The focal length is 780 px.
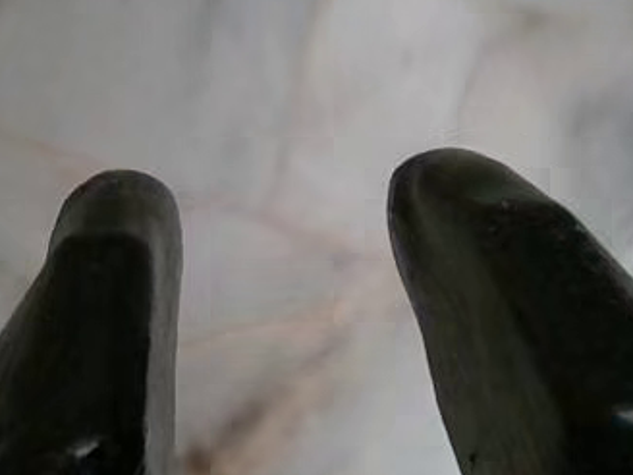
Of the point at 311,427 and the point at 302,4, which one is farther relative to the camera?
the point at 302,4

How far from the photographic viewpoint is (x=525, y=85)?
28.47 inches

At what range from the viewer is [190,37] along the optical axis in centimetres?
77.6

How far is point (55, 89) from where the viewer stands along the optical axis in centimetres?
79.2

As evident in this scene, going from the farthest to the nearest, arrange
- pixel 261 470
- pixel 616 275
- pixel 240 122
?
pixel 240 122 > pixel 261 470 > pixel 616 275

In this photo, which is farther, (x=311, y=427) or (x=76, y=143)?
(x=76, y=143)

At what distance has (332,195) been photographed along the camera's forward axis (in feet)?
2.337

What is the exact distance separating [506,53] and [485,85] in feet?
0.127

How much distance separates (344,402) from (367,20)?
35.6cm

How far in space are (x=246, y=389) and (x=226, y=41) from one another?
338 millimetres

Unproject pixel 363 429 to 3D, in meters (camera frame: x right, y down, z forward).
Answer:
(0.038, 0.161, 0.669)

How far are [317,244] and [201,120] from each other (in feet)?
0.557

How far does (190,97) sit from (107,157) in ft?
0.337

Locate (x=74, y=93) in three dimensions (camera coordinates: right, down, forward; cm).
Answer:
(-25.2, -15.0, 78.8)

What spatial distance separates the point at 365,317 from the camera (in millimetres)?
687

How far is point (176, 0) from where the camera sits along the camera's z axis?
79.0 cm

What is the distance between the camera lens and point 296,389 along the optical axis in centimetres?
68.0

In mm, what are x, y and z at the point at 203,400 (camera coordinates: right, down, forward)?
(-100, 144, 685)

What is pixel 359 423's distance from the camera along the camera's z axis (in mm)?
671

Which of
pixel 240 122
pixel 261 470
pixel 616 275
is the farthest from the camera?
pixel 240 122

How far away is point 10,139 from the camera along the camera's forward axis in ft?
2.581

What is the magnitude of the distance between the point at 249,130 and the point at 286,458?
299 mm
